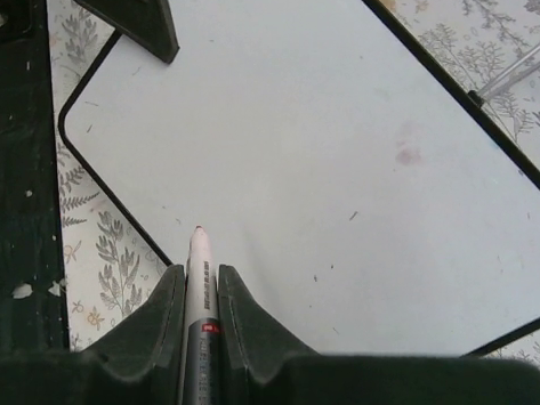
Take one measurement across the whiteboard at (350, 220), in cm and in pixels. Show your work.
True size ~ 24.9 cm
Edge pixels: (178, 36), (471, 349)
Size in the image = sqrt((471 - 178)**2 + (349 - 36)**2) = 429 px
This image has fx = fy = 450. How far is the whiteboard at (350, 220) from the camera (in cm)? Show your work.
Depth = focal length * true size / size in the image = 450 * 24.9 / 429 = 26.1 cm
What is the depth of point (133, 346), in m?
0.083
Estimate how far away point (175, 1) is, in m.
0.271
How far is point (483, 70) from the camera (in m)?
0.425
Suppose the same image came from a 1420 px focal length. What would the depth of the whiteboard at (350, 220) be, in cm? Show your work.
Depth = focal length * true size / size in the image = 1420 * 24.9 / 429 = 82.4 cm
